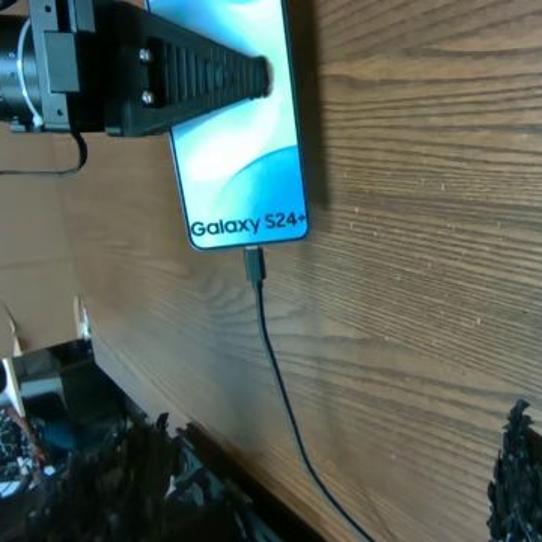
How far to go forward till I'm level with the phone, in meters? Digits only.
0.213
